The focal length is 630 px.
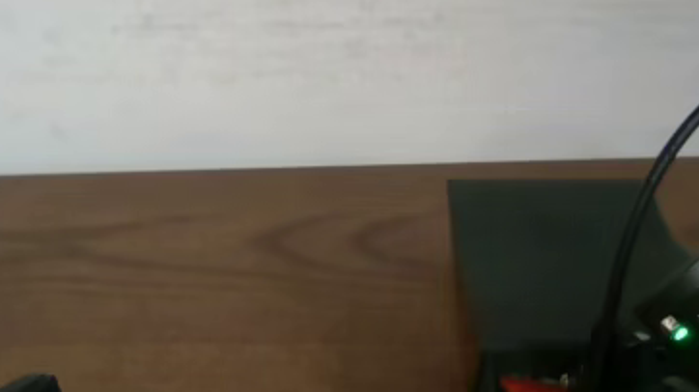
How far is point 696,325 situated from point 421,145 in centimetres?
49.0

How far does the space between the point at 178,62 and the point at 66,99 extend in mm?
131

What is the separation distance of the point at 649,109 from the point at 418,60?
248mm

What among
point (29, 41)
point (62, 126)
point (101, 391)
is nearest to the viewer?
point (101, 391)

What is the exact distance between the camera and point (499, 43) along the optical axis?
599 mm

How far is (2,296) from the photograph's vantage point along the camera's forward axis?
55.4cm

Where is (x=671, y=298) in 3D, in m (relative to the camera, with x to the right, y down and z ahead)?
(0.102, 0.032, 0.199)

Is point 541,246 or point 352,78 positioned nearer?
point 541,246

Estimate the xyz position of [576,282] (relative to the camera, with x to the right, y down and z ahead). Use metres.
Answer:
(0.193, 0.074, 0.533)

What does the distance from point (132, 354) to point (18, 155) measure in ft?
1.031

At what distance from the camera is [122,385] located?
489 millimetres

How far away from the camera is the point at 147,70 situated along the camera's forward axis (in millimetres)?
621

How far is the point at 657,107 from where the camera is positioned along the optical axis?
641mm

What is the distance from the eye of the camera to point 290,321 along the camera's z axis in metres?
0.526

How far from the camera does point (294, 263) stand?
0.570 meters

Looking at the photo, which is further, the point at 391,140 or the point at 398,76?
the point at 391,140

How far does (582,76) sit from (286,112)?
0.299 meters

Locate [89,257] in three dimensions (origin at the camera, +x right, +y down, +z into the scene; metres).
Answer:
(-0.241, 0.057, 0.581)

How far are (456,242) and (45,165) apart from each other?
460 millimetres

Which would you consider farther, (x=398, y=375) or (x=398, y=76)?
(x=398, y=76)

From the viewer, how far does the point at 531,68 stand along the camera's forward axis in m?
0.615

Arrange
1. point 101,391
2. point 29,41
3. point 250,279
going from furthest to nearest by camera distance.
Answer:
point 29,41 → point 250,279 → point 101,391

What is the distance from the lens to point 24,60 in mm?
615
